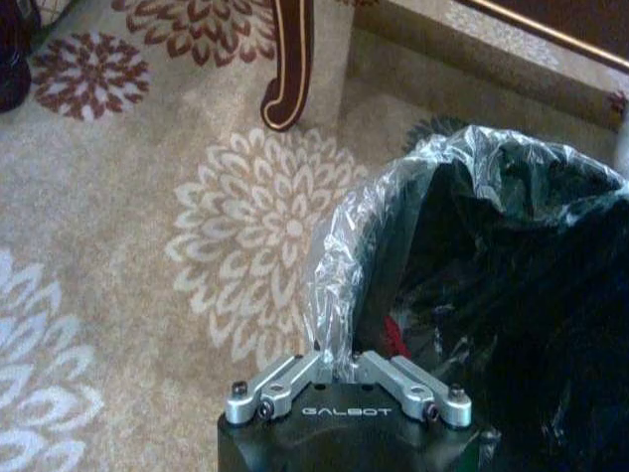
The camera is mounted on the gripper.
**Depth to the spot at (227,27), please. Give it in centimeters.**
Around 82.3 centimeters

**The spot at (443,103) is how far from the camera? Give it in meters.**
Around 0.888 meters

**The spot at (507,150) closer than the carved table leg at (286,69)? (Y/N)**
Y

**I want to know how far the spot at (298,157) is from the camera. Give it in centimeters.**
Around 69.1 centimeters

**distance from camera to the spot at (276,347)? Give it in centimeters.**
Around 51.3 centimeters

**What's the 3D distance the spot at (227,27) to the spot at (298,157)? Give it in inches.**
Around 14.1 inches

